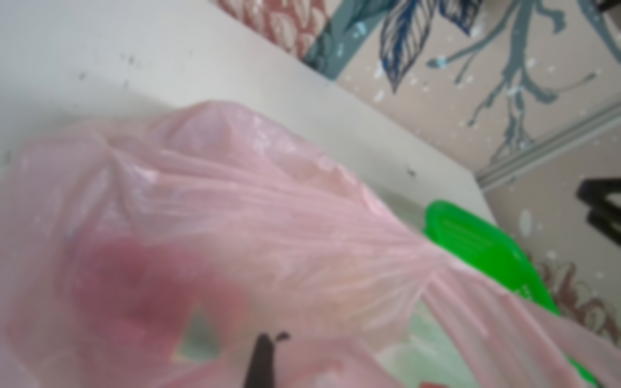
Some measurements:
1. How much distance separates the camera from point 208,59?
The camera depth at point 208,59 is 0.405 m.
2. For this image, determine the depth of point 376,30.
From the lens, point 376,30 is about 0.583 m away.
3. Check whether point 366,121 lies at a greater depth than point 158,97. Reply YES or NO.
YES
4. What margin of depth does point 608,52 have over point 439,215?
From the viewpoint, point 608,52 is farther than point 439,215 by approximately 0.266 m.
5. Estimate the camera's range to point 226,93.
Point 226,93 appears at a camera distance of 0.397 m.
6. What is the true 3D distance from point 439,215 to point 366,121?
Point 439,215 and point 366,121 are 0.283 m apart.
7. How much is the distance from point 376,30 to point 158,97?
Measured in 3D, the distance from point 376,30 to point 158,97 is 0.438 m.
